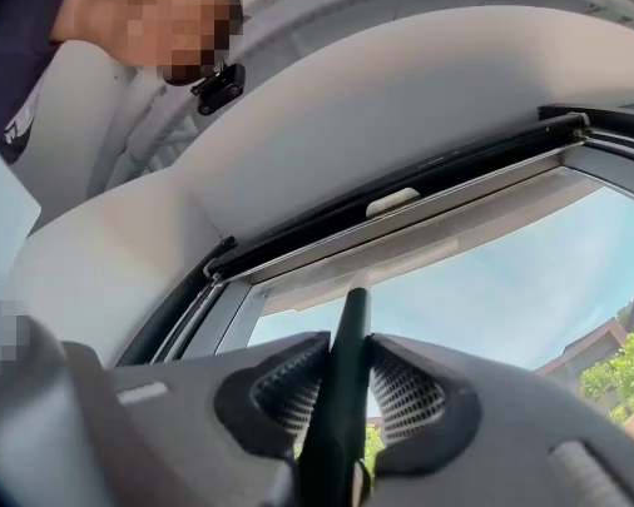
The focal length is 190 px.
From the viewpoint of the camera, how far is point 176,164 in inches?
16.11

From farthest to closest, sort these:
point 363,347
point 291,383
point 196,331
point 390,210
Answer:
point 196,331
point 390,210
point 363,347
point 291,383

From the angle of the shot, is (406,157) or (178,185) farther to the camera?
(178,185)

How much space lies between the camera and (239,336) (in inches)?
14.75

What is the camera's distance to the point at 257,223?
46.7cm

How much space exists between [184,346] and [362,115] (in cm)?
50.0

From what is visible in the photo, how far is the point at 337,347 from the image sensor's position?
0.105 metres

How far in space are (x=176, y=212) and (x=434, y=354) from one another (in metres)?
0.534

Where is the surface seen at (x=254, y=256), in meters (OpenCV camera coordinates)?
(-0.111, 0.005, 0.338)

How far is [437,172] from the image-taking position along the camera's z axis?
20.6 cm

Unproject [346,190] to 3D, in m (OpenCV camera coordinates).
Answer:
(0.060, -0.131, 0.381)

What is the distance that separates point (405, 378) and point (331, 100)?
15.73 inches

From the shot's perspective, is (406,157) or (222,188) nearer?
(406,157)

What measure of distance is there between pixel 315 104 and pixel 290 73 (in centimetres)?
7.9

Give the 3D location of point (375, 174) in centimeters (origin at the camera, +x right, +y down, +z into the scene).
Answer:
(11.4, -15.9, 35.0)

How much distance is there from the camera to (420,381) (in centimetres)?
6.1

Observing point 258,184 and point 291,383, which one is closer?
point 291,383

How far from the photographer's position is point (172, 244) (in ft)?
1.250

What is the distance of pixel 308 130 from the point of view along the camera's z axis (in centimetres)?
32.7

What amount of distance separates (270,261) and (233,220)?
21.8 cm

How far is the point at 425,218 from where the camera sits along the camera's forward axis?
292 millimetres

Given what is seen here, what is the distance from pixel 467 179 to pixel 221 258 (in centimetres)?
45.8

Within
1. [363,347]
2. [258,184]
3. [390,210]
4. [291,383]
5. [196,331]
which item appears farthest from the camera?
[258,184]
